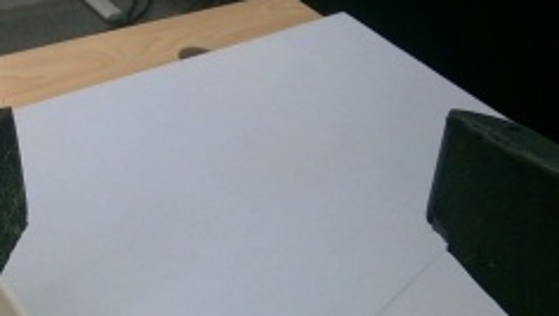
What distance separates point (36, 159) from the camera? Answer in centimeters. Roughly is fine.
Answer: It's roughly 36 cm from the lens.
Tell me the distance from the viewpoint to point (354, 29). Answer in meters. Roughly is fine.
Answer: Looks like 0.71 m.
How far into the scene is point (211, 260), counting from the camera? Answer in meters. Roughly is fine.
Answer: Estimated at 0.35 m.
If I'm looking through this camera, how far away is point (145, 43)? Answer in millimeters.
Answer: About 567 mm from the camera.
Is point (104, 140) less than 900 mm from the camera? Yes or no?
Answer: yes
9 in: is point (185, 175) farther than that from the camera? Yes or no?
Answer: yes
